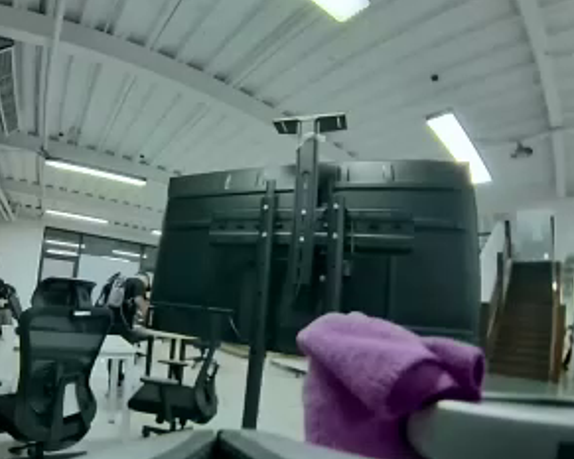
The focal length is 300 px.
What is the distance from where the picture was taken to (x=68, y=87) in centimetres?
209.4

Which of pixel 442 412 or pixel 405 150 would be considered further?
pixel 405 150

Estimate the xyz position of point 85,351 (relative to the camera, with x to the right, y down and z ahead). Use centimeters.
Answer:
(-94.4, 57.2, 111.6)

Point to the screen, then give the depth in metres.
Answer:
(330,264), 0.880 metres

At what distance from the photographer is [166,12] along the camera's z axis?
1625 mm

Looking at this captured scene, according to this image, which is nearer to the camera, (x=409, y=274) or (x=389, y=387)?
(x=389, y=387)

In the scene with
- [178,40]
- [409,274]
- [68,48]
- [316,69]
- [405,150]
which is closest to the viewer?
[409,274]

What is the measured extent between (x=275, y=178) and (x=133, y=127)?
2.43 metres

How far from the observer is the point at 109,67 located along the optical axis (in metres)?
1.99

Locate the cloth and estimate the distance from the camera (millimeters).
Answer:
(379,383), 118 millimeters

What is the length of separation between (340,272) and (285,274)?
20.0cm

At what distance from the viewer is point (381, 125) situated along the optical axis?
287.5 cm

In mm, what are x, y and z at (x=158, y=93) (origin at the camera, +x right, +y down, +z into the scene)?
(-1050, -1232, 2381)

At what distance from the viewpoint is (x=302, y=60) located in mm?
2122

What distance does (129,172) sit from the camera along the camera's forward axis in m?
3.47

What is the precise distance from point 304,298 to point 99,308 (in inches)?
38.18

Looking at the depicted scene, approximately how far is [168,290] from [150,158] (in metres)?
2.94

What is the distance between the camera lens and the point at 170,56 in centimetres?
199.6

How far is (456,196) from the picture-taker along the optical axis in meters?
1.00
